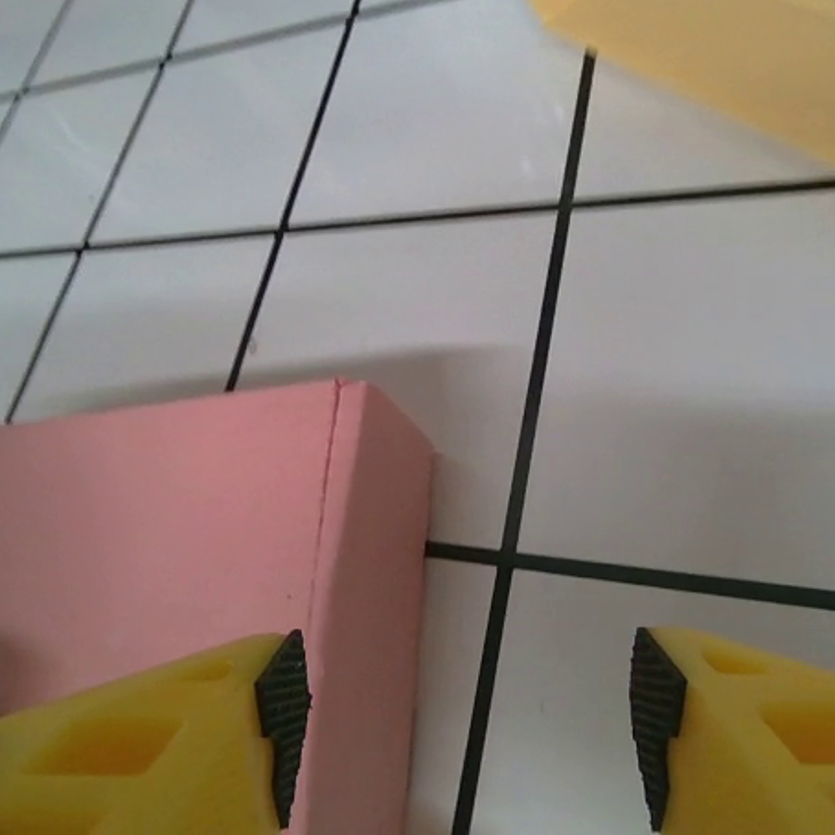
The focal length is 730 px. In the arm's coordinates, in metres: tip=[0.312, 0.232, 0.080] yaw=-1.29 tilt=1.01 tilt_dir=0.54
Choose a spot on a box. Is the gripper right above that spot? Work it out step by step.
Box: at (140, 521)
Where the gripper would land: (596, 712)
Error right in the picture ~ -0.089 m
Error up in the picture ~ 0.041 m
Picture right, in the arm's axes = (cos(yaw), sin(yaw)) = (cos(-1.29), sin(-1.29)) = (0.277, -0.961)
Picture up, in the arm's axes = (-sin(yaw), cos(yaw)) = (0.961, 0.277)
Move = error right * picture right + error up * picture up = -0.089 * (0.277, -0.961) + 0.041 * (0.961, 0.277) = (0.015, 0.097) m
Goal = tip + move = (0.312, 0.232) + (0.015, 0.097) = (0.327, 0.329) m
Distance to move = sqrt(0.015**2 + 0.097**2) = 0.098 m
Lined up (within 0.02 m)? 0.098 >= 0.02, so no
